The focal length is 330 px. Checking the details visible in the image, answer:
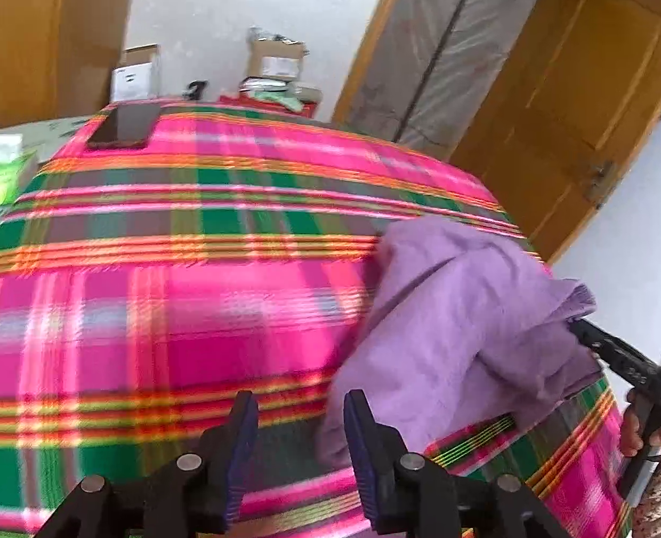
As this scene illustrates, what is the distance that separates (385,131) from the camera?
5.625 feet

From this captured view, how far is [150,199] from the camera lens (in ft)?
0.86

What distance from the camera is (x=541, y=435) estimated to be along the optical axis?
0.766 feet

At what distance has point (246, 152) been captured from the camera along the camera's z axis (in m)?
0.38

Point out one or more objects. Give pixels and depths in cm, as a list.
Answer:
- dark phone (125, 126): 33.3 cm
- plaid bedspread (177, 322): 19.1 cm
- purple garment (453, 322): 20.1 cm

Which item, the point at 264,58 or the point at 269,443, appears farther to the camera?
the point at 264,58

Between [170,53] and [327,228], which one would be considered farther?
[170,53]

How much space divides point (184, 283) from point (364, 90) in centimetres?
163.3

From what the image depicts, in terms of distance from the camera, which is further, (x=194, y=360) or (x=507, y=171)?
(x=507, y=171)

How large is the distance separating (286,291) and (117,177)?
0.690ft

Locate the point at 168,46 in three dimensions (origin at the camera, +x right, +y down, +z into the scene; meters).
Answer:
(-0.609, -0.931, 0.975)

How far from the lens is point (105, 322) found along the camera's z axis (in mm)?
170

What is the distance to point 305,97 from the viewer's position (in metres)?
1.06

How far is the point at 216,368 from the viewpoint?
0.18 meters

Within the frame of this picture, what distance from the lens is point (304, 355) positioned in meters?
0.21

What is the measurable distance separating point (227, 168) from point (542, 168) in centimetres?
130.9

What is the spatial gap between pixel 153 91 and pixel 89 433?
1.34 meters

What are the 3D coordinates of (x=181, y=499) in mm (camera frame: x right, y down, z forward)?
(-32, 49, 53)
